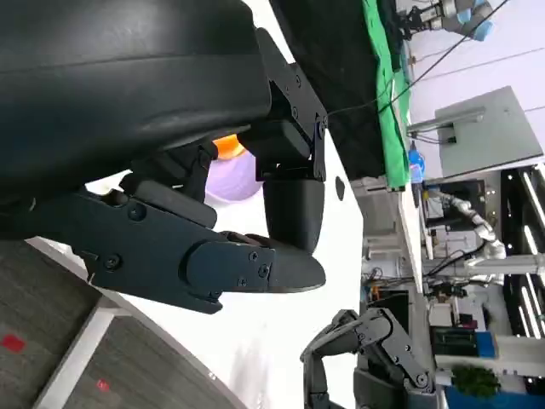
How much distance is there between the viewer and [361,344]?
0.210 meters

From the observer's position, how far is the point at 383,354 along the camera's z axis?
21.4 cm

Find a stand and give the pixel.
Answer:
(485, 128)

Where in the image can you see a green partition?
(387, 95)

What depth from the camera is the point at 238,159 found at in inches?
14.31

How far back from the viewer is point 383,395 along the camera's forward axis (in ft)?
0.727

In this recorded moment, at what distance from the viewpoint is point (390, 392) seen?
0.721ft
